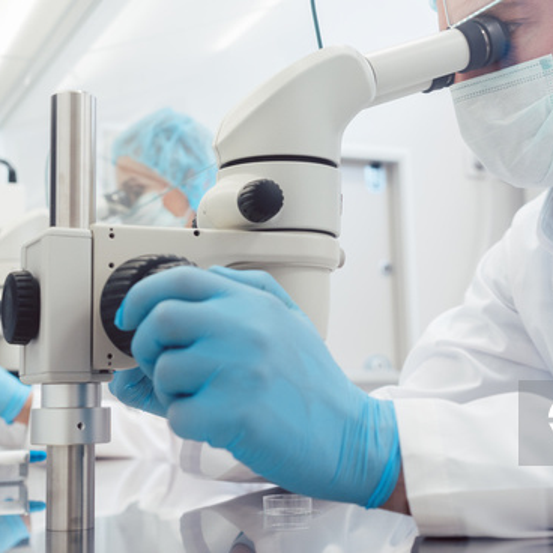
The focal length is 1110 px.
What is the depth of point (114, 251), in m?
0.684
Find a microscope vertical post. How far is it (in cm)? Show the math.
Location: (71, 395)
Edges: (71, 528), (74, 92)
Size in pixels = sqrt((74 - 71)^2 + (528 - 92)^2) = 436 px
Physical size: about 27.6 cm
Distance from the camera = focal length * physical size / size in pixels = 1110 * 27.6 / 436 = 70.3 cm
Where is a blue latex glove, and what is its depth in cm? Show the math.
Location: (254, 382)
Edges: (131, 292), (392, 484)
Size in pixels = sqrt((392 - 131)^2 + (484 - 292)^2) = 324 px
Physical size: about 19.3 cm
Distance from the camera = focal length * physical size / size in pixels = 1110 * 19.3 / 324 = 66.1 cm
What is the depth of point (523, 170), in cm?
98.9
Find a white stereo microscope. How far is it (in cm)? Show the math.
Location: (227, 233)
Edges: (29, 382), (489, 17)
Size in pixels = sqrt((489 - 29)^2 + (382 - 17)^2) = 587 px
Physical size: about 37.8 cm
Distance from the camera = focal length * physical size / size in pixels = 1110 * 37.8 / 587 = 71.5 cm
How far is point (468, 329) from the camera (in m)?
1.141
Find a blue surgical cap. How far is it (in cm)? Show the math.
Location: (172, 151)
Edges: (131, 125), (214, 178)
Size in pixels = sqrt((214 - 131)^2 + (178 - 125)^2) = 98 px
Physical size: about 16.1 cm
Distance from the camera = focal length * physical size / size in pixels = 1110 * 16.1 / 98 = 182.4 cm
